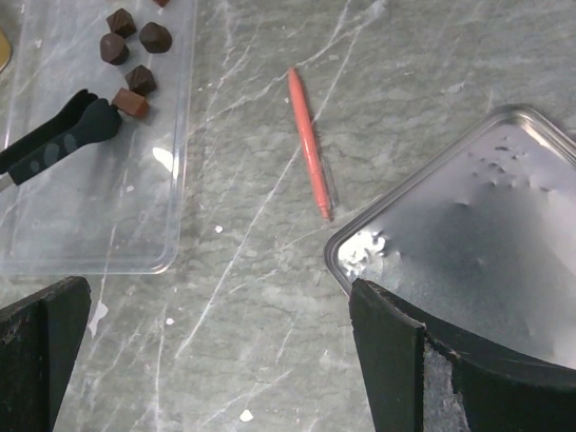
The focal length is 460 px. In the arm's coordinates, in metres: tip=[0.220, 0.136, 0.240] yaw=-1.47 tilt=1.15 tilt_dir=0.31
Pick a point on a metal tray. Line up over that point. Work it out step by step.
Metal tray: pixel (512, 239)
Where the gripper would land: (357, 320)
Gap right in the picture ≈ 0.110 m
Gap up in the picture ≈ 0.052 m
Picture right, in the arm's axes = (cos(yaw), sin(yaw)) = (cos(-1.47), sin(-1.47)) = (0.101, -0.995)
Picture up, in the arm's axes = (-sin(yaw), cos(yaw)) = (0.995, 0.101)
Move = gap right × picture right + gap up × picture up = 0.110 × (0.101, -0.995) + 0.052 × (0.995, 0.101) = (0.063, -0.104) m
New position = tip + move = (0.220, 0.136) + (0.063, -0.104) = (0.283, 0.032) m
Length of the move = √(0.063² + (-0.104)²) = 0.122 m
Lined up to begin with (within 0.02 m)? 0.122 ≥ 0.02, so no
